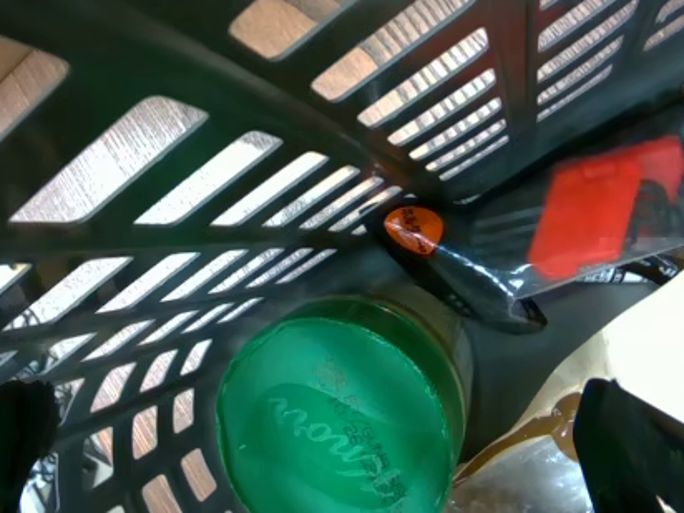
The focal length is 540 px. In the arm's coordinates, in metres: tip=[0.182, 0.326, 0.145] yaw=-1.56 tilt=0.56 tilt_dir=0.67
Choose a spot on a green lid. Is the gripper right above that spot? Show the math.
Green lid: pixel (342, 422)
Going straight down, the gripper lands at: (363, 353)
Error right in the picture ≈ -0.005 m
Error up in the picture ≈ -0.019 m
Picture right, in the arm's axes = (cos(yaw), sin(yaw)) = (cos(-1.56), sin(-1.56)) = (0.011, -1.000)
Picture up, in the arm's axes = (-sin(yaw), cos(yaw)) = (1.000, 0.011)
Move = error right × picture right + error up × picture up = -0.005 × (0.011, -1.000) + (-0.019) × (1.000, 0.011) = (-0.019, 0.005) m
Goal = tip + move = (0.182, 0.326) + (-0.019, 0.005) = (0.163, 0.331) m
Distance to move = √((-0.019)² + 0.005²) = 0.01965 m
Lined up (within 0.02 m)? 0.01965 < 0.02, so yes
